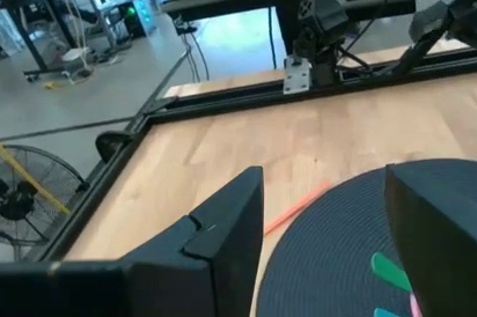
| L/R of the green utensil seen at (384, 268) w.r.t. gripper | Right |
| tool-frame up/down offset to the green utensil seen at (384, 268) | Down by 14.2 centimeters |
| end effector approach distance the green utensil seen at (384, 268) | 11.7 centimeters |
